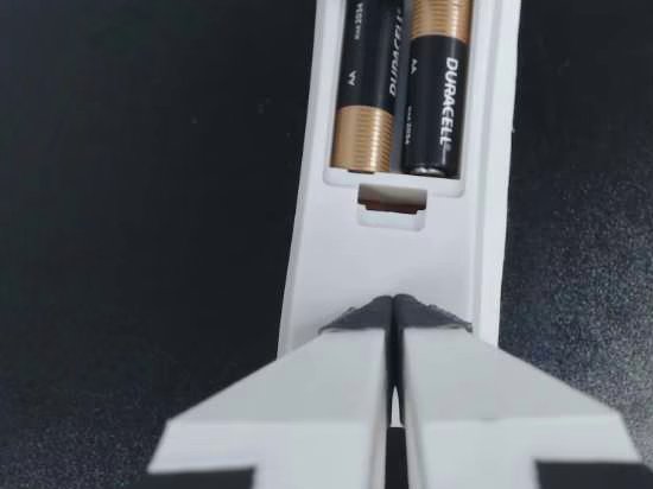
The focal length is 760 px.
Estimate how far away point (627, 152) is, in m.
0.205
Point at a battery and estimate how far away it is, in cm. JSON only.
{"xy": [368, 89], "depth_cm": 18.2}
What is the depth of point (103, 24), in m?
0.204
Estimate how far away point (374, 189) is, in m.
0.180
